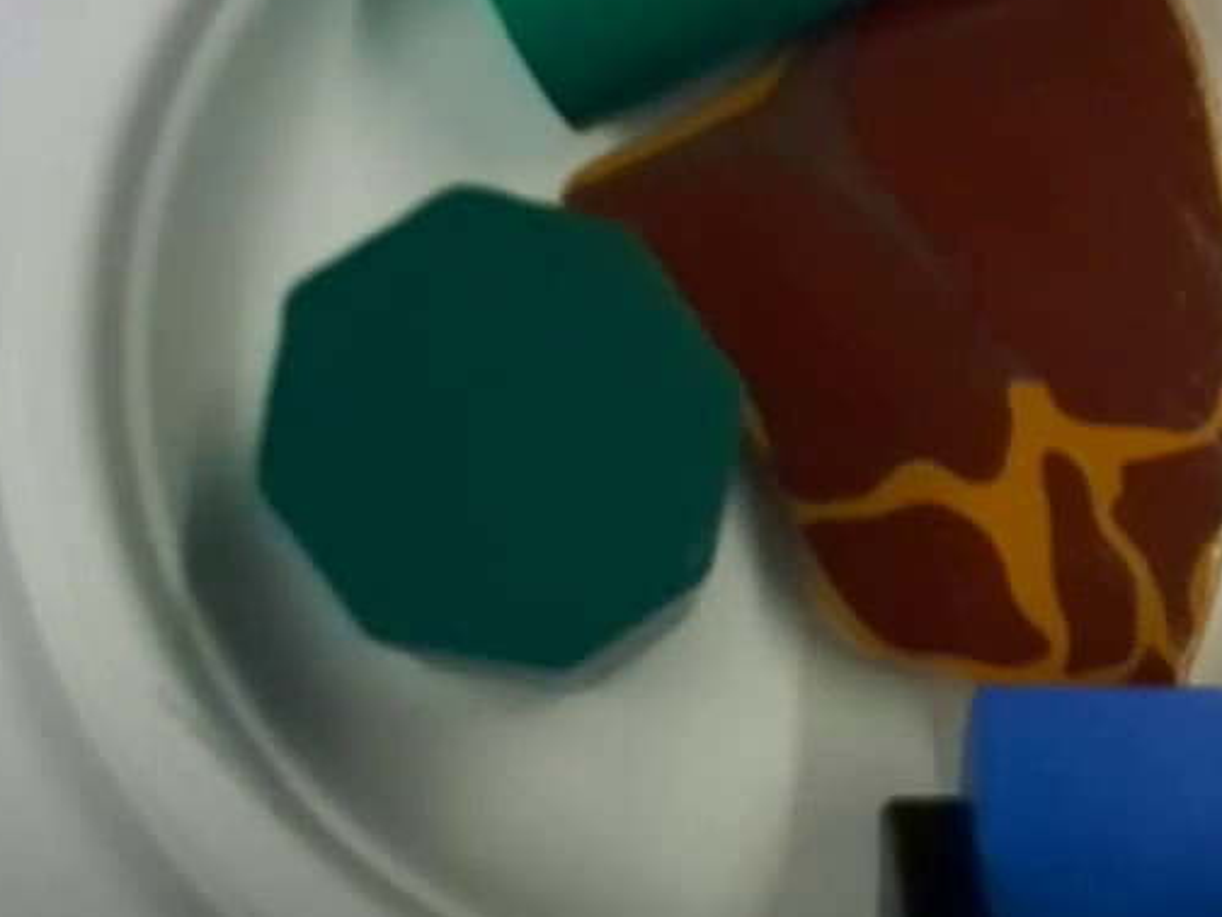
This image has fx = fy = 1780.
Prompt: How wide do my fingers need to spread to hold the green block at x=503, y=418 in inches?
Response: 1.5 inches

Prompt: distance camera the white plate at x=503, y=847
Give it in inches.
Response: 6.9 inches

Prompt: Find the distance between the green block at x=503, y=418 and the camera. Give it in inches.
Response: 6.0 inches

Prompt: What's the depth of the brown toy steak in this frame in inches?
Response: 6.8 inches

